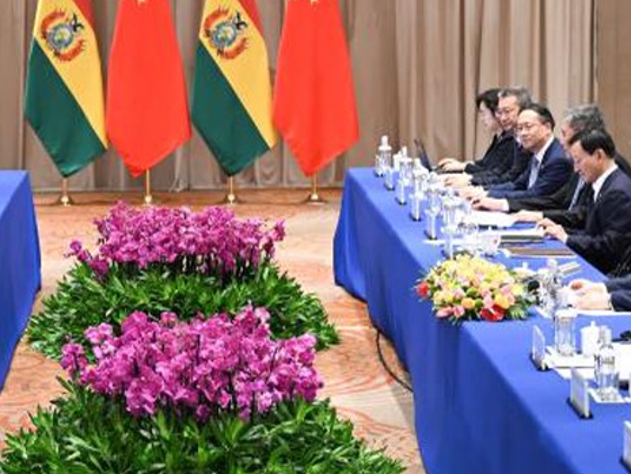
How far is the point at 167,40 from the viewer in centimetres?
1561

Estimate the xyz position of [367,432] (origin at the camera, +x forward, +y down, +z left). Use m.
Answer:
(8.48, 0.77, -0.20)

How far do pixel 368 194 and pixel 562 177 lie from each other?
1018 mm

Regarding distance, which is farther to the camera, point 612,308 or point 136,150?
point 136,150

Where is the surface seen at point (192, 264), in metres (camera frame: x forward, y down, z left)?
(10.34, 0.13, 0.59)

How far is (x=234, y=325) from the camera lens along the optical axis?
24.3ft

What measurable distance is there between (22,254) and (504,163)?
2705mm

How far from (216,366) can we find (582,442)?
1911 millimetres

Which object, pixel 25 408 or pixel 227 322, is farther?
pixel 25 408

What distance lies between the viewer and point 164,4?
51.2ft

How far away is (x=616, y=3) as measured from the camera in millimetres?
16256

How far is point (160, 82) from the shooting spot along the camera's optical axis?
51.2 ft

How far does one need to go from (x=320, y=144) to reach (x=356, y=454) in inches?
336

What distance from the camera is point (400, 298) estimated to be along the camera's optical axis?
9.21 meters

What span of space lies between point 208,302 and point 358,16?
6.80 metres

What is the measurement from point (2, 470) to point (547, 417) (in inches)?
94.7

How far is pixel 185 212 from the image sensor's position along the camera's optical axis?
35.2 ft

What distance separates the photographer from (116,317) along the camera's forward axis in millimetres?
9896

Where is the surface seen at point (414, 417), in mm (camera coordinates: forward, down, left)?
(8536, 713, -390)

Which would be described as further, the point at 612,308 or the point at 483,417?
the point at 612,308

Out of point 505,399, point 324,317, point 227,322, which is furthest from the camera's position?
point 324,317

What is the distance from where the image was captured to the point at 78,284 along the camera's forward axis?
10.6 meters

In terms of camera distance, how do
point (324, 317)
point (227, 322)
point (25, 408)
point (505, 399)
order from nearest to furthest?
point (505, 399)
point (227, 322)
point (25, 408)
point (324, 317)
